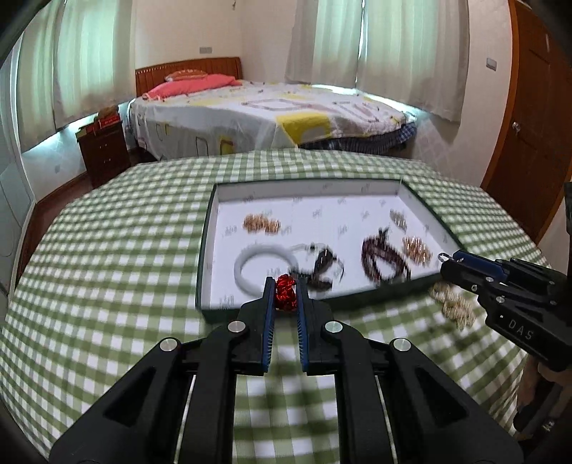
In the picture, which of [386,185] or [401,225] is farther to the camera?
[386,185]

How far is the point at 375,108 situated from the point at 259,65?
1.766 meters

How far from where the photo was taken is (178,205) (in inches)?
12.99

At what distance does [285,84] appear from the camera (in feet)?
6.297

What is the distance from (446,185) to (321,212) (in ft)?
1.312

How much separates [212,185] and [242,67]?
281.2cm

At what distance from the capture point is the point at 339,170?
1.408 ft

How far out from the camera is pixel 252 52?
6.654 ft

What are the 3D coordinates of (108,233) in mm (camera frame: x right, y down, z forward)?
(-287, 5, 269)

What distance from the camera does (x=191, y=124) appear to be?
2.572 feet

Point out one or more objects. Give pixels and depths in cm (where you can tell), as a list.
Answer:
- pearl bracelet [452,303]
- green checked tablecloth [107,250]: 24.4 cm
- red cord charm [285,297]
- white bangle [263,262]
- dark pendant [324,261]: 23.9 cm
- green jewelry tray [358,303]: 20.2 cm

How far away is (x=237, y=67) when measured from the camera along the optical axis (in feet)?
7.247

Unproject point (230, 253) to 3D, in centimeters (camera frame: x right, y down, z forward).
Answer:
(-6.6, 2.7, 25.5)

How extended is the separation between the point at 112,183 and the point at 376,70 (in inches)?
72.57

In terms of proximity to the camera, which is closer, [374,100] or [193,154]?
[193,154]

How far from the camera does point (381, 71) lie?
1271mm

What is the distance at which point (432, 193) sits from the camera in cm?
41.4

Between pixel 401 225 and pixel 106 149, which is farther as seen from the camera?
pixel 106 149
